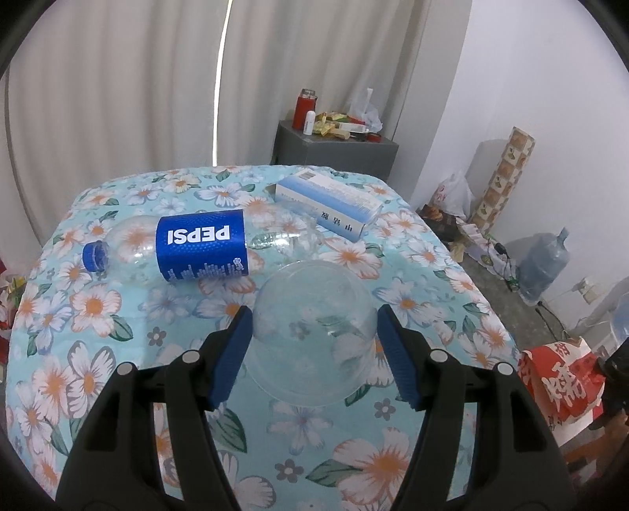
Find the depth of the empty Pepsi bottle located at (201,246). (in millimetres) Use a full sentence. -> From where the picture was taken, the empty Pepsi bottle located at (201,246) is about 179 millimeters away.
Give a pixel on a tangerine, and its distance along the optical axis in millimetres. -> I don't see the tangerine anywhere in the frame.
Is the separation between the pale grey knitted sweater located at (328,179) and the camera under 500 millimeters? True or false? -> I can't spot any pale grey knitted sweater.
Which of the two, the white-blue carton located at (334,204) or the spot at (328,451), is further from the camera? Use a full sentence. -> For the white-blue carton located at (334,204) versus the spot at (328,451), the deeper object is the white-blue carton located at (334,204).
